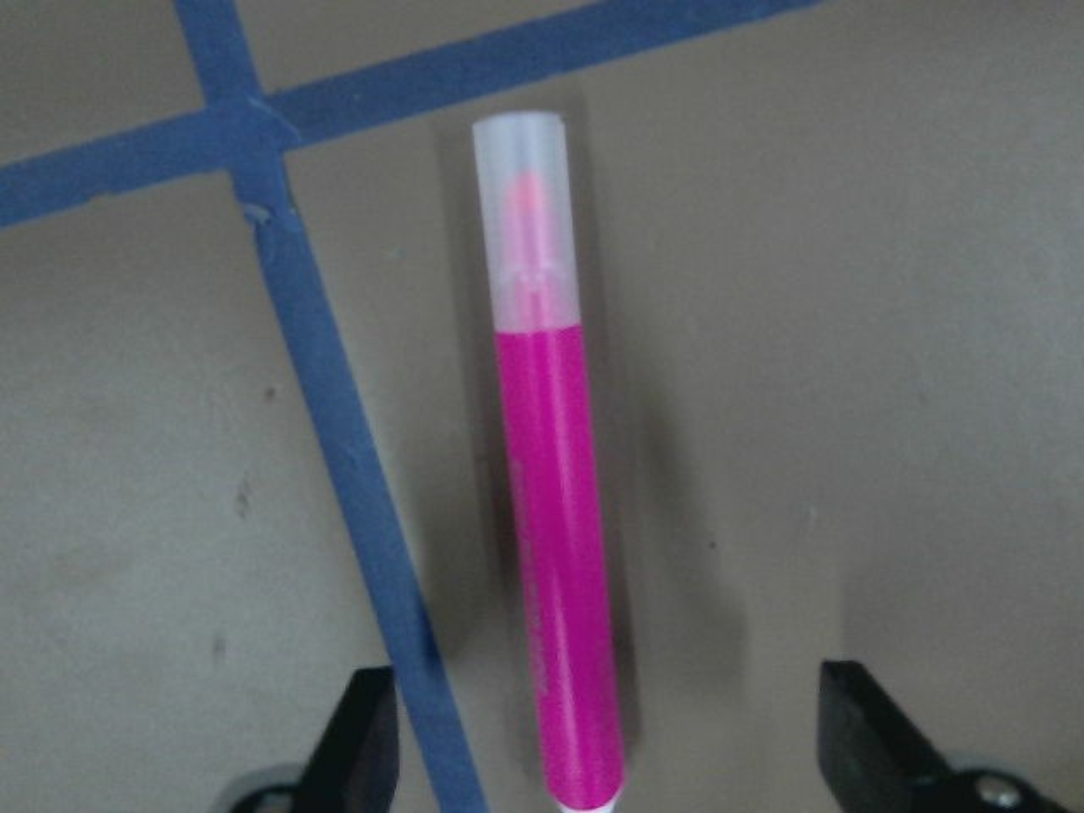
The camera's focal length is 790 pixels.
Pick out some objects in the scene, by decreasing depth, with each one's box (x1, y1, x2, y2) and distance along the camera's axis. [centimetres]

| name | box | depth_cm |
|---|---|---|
| blue tape | [176, 0, 486, 813] | 13.8 |
| blue tape | [0, 0, 820, 227] | 13.8 |
| pink highlighter pen | [474, 112, 623, 813] | 13.3 |

